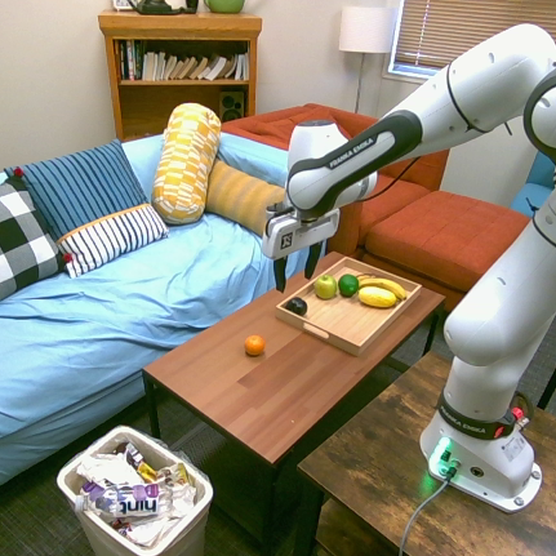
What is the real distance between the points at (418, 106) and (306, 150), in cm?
24.7
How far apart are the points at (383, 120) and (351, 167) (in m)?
0.082
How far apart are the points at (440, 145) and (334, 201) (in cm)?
18.5
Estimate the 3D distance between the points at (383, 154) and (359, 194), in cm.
15.6
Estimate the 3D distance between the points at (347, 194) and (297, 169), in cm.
9.8
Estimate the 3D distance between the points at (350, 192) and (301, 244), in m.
0.199
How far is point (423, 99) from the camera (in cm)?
72.3
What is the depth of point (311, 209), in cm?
86.5
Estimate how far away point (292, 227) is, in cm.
101.6
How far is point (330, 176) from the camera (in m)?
0.822
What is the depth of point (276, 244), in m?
1.006
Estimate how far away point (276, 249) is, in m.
1.014
